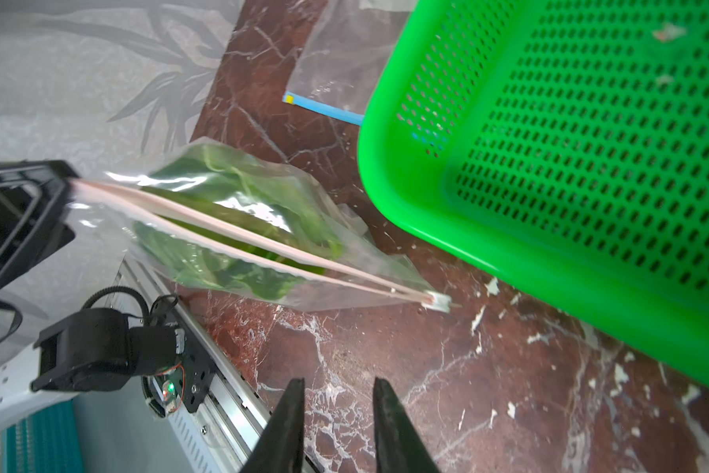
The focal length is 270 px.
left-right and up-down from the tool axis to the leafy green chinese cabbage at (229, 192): Left: 6.6 cm, up: 3.9 cm.
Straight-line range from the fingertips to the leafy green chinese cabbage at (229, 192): 12.1 cm.
